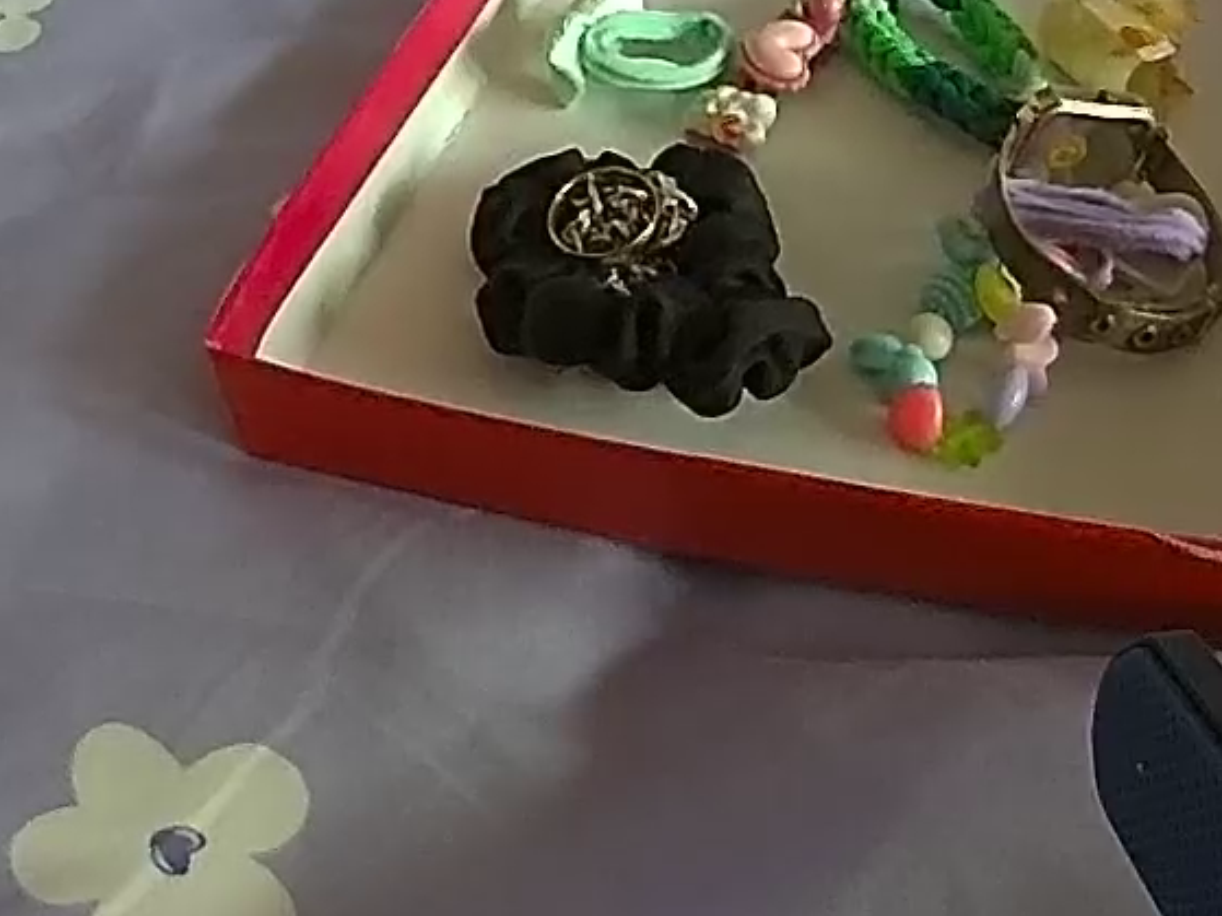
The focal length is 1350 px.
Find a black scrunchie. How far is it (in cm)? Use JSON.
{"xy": [696, 324], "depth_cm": 23.1}
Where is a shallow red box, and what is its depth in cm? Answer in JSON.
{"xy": [416, 412], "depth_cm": 22.2}
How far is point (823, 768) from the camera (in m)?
0.18
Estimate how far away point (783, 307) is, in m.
0.23
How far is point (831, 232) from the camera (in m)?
0.28
